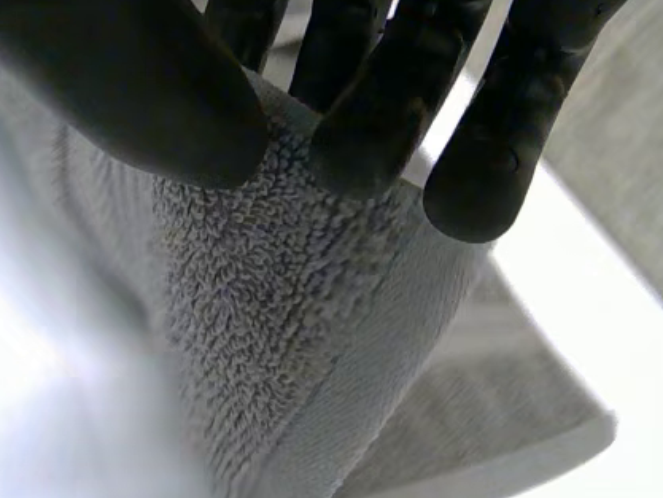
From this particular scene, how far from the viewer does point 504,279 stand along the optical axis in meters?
0.440

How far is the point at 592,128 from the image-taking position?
2.067 feet

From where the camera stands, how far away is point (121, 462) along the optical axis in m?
0.203

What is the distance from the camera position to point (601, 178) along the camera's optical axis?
0.627 meters

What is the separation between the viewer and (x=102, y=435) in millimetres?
204

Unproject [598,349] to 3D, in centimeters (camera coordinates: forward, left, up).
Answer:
(45.6, -18.6, -7.0)

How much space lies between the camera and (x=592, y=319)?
1.586ft

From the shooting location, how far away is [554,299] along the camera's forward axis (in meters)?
0.466

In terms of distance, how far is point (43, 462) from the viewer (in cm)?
18.9

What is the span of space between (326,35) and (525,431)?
0.263 m

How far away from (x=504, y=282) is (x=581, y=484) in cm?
14.0

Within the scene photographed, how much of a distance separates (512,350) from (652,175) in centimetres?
30.9

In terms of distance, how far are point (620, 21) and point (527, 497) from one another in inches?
18.84

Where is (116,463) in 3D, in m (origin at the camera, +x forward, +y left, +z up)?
(0.202, 0.071, -0.071)

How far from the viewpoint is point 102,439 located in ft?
0.667

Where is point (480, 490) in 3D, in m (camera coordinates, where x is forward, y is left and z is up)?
(0.294, -0.068, -0.111)

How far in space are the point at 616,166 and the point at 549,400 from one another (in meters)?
0.328
